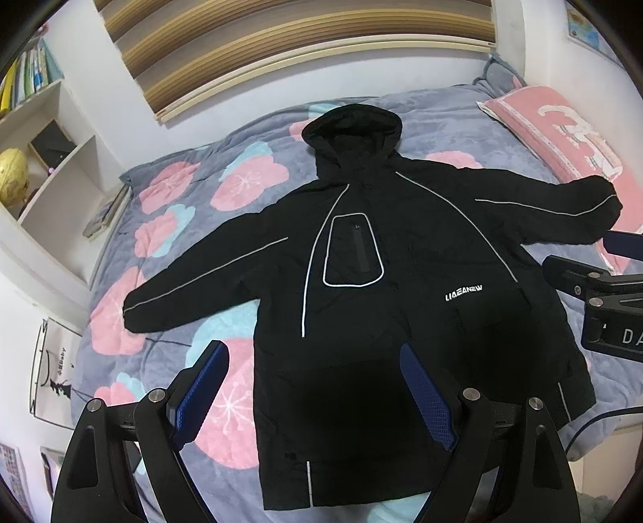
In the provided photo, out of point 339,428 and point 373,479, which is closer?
point 373,479

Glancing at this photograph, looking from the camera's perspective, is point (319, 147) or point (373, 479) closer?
point (373, 479)

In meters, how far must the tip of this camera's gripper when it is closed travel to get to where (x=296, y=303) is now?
0.30

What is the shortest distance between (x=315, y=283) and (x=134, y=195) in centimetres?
103.9

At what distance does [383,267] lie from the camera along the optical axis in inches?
16.98

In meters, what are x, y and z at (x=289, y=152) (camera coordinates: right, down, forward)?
(-0.087, -0.375, 0.709)

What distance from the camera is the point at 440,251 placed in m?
0.41

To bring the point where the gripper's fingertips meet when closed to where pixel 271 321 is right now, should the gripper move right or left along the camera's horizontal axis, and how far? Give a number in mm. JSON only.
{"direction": "left", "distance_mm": 80}

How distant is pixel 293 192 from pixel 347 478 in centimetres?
59.3

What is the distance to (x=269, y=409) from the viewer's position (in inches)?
13.33

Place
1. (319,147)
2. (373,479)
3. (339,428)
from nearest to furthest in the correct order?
(373,479) < (339,428) < (319,147)

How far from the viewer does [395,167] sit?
1.804ft

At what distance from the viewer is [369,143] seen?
2.046ft

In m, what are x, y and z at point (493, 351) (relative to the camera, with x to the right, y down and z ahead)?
(0.268, 0.120, 0.293)

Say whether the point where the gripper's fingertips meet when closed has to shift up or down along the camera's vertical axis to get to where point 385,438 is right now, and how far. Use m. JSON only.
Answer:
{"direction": "down", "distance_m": 0.193}

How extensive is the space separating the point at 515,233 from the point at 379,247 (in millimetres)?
300

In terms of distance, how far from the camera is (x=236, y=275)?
499 millimetres

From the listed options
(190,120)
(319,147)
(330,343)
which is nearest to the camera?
(330,343)

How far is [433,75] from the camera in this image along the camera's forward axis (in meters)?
0.68

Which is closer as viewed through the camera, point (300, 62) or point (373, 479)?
point (373, 479)

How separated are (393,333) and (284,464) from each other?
0.870ft

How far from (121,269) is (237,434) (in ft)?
2.23

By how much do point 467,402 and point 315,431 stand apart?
305 mm

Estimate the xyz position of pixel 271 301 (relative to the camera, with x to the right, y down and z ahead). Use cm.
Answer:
(-8.4, 5.3, 44.1)

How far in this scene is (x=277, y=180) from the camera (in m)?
0.65

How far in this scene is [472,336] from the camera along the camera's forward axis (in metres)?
0.32

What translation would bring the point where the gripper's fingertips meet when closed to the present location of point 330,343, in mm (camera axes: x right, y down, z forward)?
(21, 77, 248)
